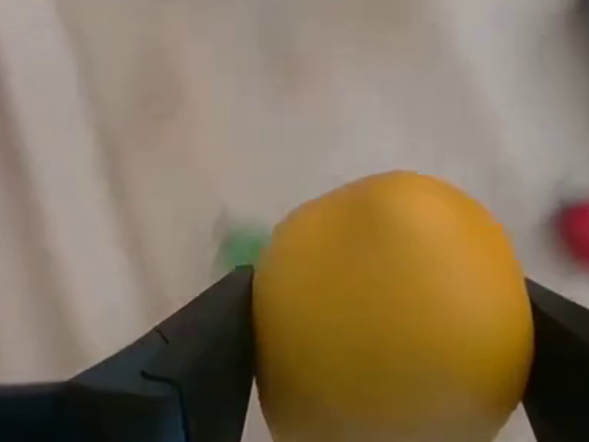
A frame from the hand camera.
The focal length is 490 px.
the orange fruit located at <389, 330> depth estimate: 73 mm
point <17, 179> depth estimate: 283 mm
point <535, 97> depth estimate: 232 mm
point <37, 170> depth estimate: 282 mm
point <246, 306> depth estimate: 89 mm
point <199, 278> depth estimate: 257 mm
